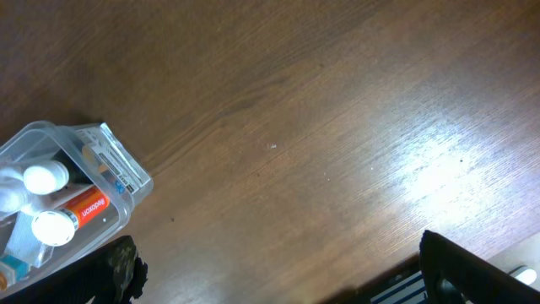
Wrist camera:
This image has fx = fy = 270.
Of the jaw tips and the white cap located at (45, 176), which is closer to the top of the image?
the white cap located at (45, 176)
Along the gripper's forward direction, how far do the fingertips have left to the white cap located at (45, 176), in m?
0.146 meters
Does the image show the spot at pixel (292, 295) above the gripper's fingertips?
no
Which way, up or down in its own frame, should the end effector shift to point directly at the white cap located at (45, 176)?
down
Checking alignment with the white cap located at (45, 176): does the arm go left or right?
left
